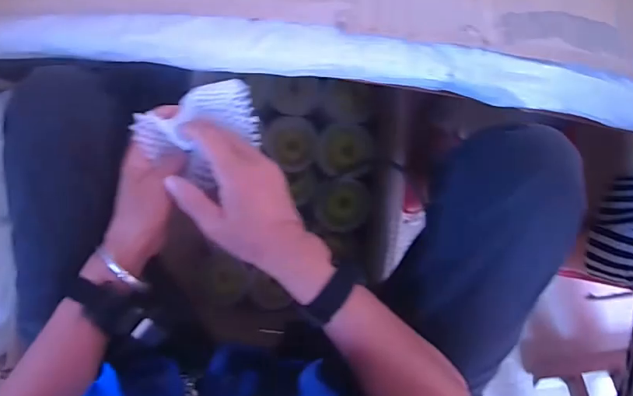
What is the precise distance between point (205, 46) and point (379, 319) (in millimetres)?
282

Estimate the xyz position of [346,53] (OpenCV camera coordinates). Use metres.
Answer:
(0.030, -0.128, 0.415)

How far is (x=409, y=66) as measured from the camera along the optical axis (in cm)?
41.7

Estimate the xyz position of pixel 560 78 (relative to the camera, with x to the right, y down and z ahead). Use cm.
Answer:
(25.0, -11.0, 42.3)

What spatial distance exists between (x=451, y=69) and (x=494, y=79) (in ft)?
0.154

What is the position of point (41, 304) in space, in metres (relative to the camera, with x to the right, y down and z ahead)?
(-0.229, 0.097, 0.353)

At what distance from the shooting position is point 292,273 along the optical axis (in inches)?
14.51

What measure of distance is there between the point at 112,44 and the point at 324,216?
1.324 ft

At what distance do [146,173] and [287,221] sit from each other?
12.0 centimetres

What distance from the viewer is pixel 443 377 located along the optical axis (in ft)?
1.147

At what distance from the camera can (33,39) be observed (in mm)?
393

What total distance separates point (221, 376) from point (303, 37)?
11.67 inches

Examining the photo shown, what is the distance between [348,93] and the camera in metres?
0.725

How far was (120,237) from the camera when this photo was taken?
14.12 inches

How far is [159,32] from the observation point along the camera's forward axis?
1.330ft

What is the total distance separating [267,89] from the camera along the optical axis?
71.5cm

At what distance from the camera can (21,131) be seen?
1.144 feet
